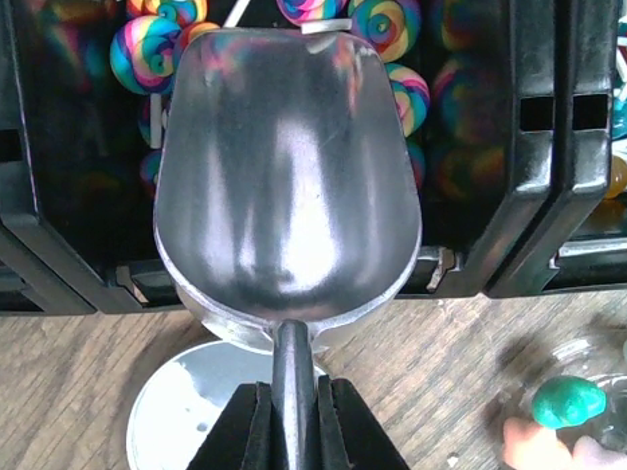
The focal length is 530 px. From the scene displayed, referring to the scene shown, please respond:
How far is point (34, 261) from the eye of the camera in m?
0.128

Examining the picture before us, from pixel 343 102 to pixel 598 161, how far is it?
0.055m

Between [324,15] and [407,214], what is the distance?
88 millimetres

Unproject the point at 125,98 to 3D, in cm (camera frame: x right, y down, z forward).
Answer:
(-6.1, -4.4, 16.6)

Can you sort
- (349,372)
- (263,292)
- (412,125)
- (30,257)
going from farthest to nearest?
1. (349,372)
2. (412,125)
3. (30,257)
4. (263,292)

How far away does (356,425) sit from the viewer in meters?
0.074

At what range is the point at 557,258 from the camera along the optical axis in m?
0.148

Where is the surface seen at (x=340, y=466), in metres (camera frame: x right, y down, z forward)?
(0.003, 0.028, 0.065)

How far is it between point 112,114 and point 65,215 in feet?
0.147

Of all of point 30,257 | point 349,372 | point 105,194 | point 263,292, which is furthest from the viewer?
point 349,372

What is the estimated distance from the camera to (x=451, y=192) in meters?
0.158

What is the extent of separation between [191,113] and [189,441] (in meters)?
0.145

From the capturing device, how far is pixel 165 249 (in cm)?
10.3

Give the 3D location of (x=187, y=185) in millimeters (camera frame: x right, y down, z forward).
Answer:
(-27, -10, 109)

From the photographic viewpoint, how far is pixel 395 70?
17.0cm

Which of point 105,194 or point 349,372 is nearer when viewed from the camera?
point 105,194

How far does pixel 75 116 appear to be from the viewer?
0.131 meters

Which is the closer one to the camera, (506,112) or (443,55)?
(506,112)

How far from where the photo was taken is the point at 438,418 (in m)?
0.211

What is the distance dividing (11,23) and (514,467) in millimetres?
213

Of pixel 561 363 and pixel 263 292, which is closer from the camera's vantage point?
pixel 263 292

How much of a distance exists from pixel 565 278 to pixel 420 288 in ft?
0.145

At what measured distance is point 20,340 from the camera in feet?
0.661
